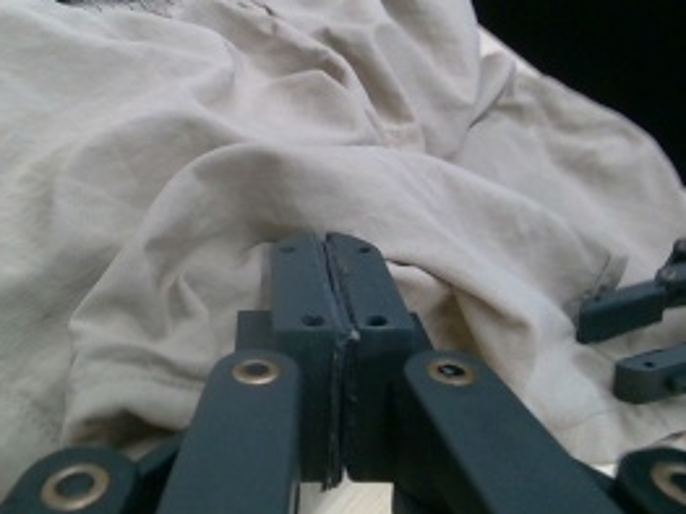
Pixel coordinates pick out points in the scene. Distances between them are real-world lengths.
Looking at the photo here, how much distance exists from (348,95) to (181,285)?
0.472ft

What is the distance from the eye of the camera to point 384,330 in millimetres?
81

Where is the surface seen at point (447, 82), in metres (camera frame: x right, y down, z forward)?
(0.058, -0.100, 0.331)

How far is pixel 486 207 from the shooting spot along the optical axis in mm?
236

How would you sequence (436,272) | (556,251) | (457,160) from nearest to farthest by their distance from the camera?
(436,272) → (556,251) → (457,160)

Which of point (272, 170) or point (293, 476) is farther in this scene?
point (272, 170)

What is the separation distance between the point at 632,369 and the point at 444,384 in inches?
8.36

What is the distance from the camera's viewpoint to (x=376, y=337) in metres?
0.081

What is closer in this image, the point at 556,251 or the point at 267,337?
the point at 267,337

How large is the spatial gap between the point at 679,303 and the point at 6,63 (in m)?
0.294

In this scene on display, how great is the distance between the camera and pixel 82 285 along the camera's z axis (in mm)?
127

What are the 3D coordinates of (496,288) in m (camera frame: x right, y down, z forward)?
(0.048, 0.010, 0.188)

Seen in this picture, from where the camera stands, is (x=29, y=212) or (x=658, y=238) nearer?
(x=29, y=212)

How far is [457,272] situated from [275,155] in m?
0.069

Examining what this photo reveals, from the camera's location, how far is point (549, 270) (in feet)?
0.894

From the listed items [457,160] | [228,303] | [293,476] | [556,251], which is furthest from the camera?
[457,160]

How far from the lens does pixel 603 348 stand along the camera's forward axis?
11.44 inches

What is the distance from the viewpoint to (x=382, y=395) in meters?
0.082

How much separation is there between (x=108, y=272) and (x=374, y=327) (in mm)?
66

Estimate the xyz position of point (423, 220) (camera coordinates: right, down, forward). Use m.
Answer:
(0.024, -0.011, 0.180)

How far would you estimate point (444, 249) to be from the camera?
181 mm

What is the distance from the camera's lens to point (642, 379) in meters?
0.252

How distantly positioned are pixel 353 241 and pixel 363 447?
47 millimetres
